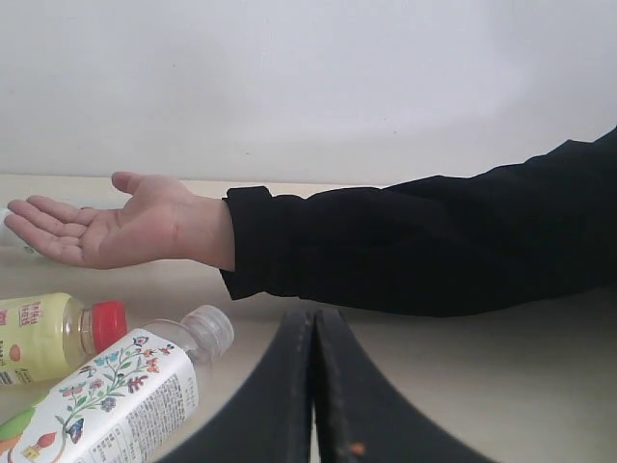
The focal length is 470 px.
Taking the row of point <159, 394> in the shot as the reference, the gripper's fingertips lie above it.
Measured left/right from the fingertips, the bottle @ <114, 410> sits 102 millimetres left.
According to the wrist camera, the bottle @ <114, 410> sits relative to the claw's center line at 111 millimetres down.
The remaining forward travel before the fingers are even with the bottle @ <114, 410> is 100 millimetres.
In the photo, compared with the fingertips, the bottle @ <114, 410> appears lower.
